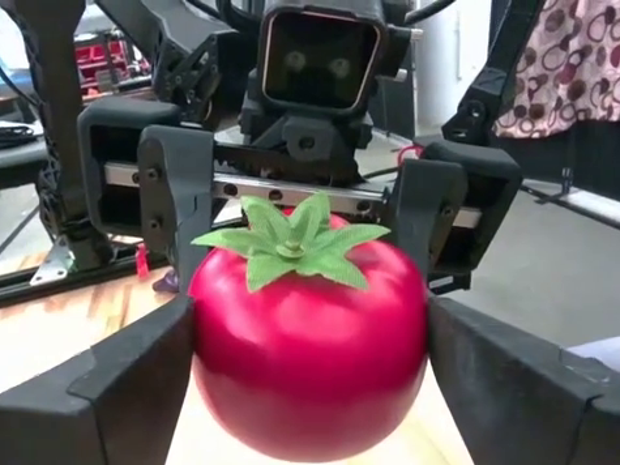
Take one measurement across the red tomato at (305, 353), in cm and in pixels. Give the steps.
Actual span ≈ 5.6 cm
Endpoints: (194, 359), (426, 347)
Apparent span = √((426 - 194)² + (359 - 347)²) = 232 px
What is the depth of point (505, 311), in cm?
165.0
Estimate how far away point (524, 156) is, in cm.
270.1
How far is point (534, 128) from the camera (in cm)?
250.2
